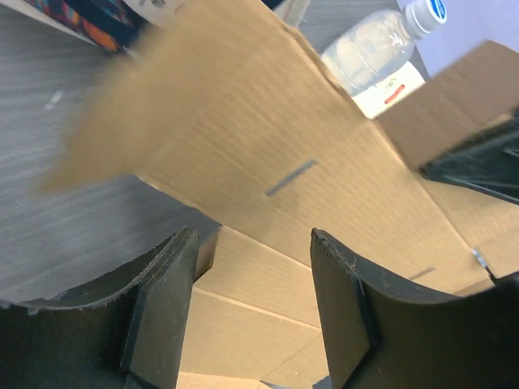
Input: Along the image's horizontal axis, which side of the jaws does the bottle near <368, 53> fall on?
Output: right
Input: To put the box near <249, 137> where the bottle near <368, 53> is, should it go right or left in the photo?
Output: right
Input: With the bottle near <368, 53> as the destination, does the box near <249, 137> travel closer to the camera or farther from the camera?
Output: farther
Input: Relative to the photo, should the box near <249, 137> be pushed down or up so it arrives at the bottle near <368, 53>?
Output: up
